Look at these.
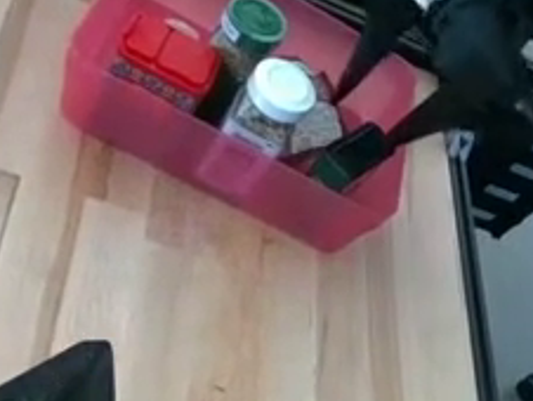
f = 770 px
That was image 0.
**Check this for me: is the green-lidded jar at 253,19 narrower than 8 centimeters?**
yes

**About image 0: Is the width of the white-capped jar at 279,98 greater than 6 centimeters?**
no

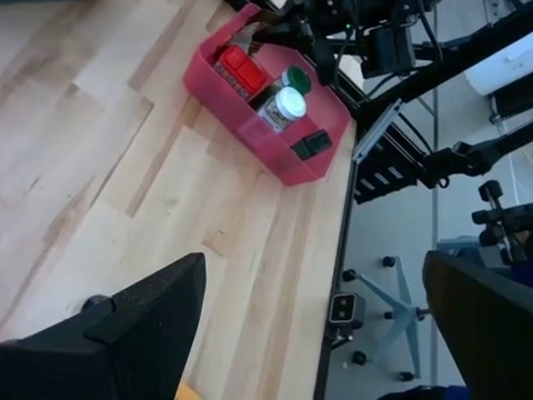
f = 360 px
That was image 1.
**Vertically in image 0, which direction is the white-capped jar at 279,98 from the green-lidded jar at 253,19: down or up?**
down

